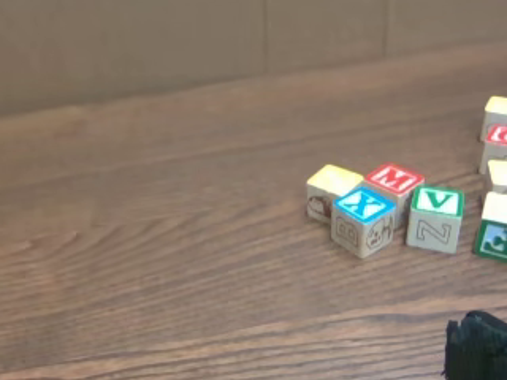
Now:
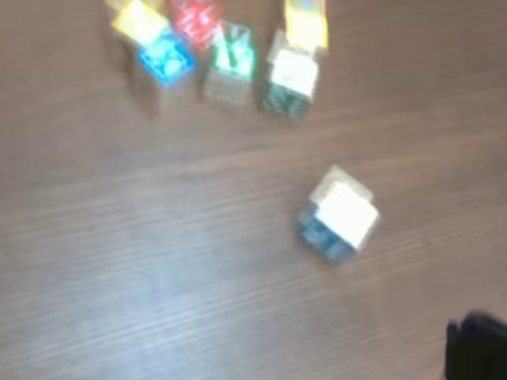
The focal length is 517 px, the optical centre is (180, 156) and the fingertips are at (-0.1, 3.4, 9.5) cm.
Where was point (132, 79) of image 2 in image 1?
[331, 232]
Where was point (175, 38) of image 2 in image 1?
[370, 189]
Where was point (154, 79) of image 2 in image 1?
[353, 222]
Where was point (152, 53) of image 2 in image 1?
[349, 200]
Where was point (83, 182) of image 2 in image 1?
[286, 322]
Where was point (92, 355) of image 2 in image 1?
out of view
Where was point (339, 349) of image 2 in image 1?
out of view
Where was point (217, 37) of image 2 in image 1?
[415, 186]
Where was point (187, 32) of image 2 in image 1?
[383, 184]
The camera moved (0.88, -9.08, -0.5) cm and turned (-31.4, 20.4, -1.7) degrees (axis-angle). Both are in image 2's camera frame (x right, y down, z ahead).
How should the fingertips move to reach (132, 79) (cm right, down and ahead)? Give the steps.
Match in image 1: (331, 232)
Lens distortion: small
Without the rotation = (331, 232) rotated by (31.4, -20.4, 1.7) degrees = (144, -62)
Parallax in y = -62 - 79 = -141 px
Pixels from centre = -62 - 156 = -218 px
Depth = (focal length * move down - pixels from centre * move ahead) / parallax = (517 * (-9.08) - (-218) * (-0.5)) / (-141) = (-4694.36 - 109) / (-141) = -4803.36 / (-141) = 34.1 cm
Right of the camera = (x - centre x) * depth / focal length = (132 - 180) * 34.1 / 517 = -3.2 cm
Down from the camera = (y - centre y) * depth / focal length = (79 - 156) * 34.1 / 517 = -5.1 cm
Offset = (right, down, depth) - fingertips = (-3.2, -5.1, 34.1) - (-0.1, 3.4, 9.5) = (-3.1, -8.5, 24.6) cm
Would the fingertips close on that exact spot? no
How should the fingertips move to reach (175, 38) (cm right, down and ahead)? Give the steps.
Match in image 1: (370, 189)
Lens distortion: small
Without the rotation = (370, 189) rotated by (31.4, -20.4, 1.7) degrees = (187, -108)
Parallax in y = -108 - 38 = -146 px
Pixels from centre = -108 - 156 = -264 px
Depth = (focal length * move down - pixels from centre * move ahead) / parallax = (517 * (-9.08) - (-264) * (-0.5)) / (-146) = (-4694.36 - 132) / (-146) = -4826.36 / (-146) = 33.1 cm
Right of the camera = (x - centre x) * depth / focal length = (175 - 180) * 33.1 / 517 = -0.3 cm
Down from the camera = (y - centre y) * depth / focal length = (38 - 156) * 33.1 / 517 = -7.6 cm
Offset = (right, down, depth) - fingertips = (-0.3, -7.6, 33.1) - (-0.1, 3.4, 9.5) = (-0.2, -11.0, 23.6) cm
Would the fingertips close on that exact spot? no
